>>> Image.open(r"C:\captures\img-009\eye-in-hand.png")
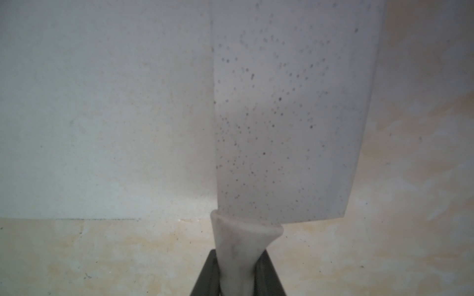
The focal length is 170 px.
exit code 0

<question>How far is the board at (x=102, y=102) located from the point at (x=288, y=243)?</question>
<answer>Around 0.176 metres, point to point.</answer>
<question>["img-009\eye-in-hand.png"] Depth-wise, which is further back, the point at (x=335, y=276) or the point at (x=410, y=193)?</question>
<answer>The point at (x=335, y=276) is the farther one.</answer>
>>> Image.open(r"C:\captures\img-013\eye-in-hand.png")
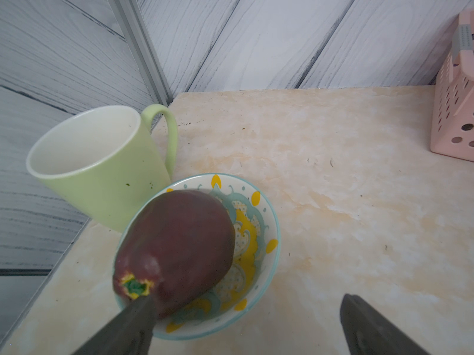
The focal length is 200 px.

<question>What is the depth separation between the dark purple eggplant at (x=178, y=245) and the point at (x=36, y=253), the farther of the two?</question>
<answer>0.123 metres behind.</answer>
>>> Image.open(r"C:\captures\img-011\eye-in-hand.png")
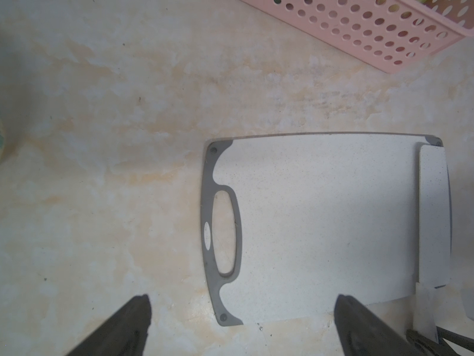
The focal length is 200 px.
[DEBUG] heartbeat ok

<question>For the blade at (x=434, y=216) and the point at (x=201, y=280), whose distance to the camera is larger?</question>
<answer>That would be the blade at (x=434, y=216).</answer>
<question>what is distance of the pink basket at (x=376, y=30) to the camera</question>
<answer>0.213 metres.</answer>
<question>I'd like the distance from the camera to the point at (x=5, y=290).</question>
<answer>I'd estimate 0.182 metres.</answer>
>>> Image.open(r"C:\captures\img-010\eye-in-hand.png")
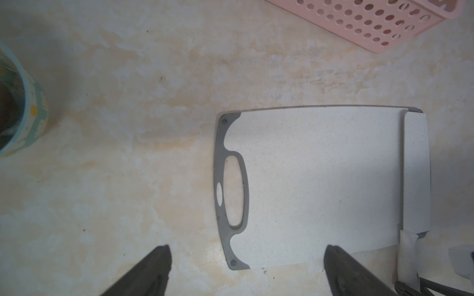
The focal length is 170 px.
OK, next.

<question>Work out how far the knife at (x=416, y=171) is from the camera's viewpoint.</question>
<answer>I'd say 0.266 metres.</answer>
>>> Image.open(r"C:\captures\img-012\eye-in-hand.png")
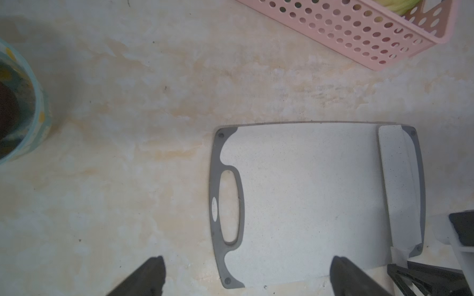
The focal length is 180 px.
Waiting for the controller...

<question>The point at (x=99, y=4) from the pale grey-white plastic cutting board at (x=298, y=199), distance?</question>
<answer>I get 0.339 metres.</answer>
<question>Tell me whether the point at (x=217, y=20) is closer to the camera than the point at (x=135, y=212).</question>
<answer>no</answer>
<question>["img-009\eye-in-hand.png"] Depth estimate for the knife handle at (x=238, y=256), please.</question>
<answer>0.074 metres.</answer>
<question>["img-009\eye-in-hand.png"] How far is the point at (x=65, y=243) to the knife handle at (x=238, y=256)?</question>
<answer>Estimated: 0.183 metres.</answer>
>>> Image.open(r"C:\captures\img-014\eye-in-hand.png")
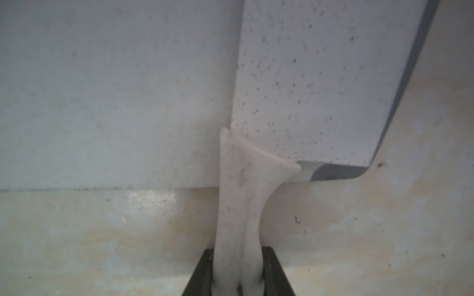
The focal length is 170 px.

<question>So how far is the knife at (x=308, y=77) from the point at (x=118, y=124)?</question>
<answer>~0.075 metres</answer>
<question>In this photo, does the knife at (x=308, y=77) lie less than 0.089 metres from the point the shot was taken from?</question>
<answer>yes</answer>
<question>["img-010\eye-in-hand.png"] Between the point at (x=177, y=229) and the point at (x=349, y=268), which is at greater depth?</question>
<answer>That's the point at (x=177, y=229).</answer>
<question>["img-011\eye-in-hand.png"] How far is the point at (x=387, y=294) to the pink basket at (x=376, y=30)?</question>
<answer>Just about 0.297 metres.</answer>
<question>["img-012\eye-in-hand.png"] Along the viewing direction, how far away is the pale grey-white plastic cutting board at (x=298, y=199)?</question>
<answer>0.247 metres or so.</answer>
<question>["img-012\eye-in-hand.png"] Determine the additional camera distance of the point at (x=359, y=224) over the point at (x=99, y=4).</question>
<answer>0.040 metres more distance.</answer>
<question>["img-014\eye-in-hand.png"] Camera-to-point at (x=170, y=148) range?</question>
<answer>Its depth is about 0.069 metres.</answer>
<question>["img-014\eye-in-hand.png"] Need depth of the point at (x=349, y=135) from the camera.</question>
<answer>0.075 metres, roughly.</answer>
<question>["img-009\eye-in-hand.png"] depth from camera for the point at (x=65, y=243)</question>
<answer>It's about 0.155 metres away.</answer>
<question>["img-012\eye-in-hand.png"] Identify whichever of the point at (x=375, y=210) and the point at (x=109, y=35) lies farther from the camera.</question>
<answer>I think the point at (x=375, y=210).</answer>
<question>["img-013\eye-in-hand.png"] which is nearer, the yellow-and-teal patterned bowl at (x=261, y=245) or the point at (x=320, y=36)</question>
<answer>It's the yellow-and-teal patterned bowl at (x=261, y=245).</answer>
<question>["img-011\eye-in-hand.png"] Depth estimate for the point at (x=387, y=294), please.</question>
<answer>Close to 0.263 metres.</answer>
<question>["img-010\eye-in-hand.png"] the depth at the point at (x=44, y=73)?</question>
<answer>Its depth is about 0.186 metres.</answer>
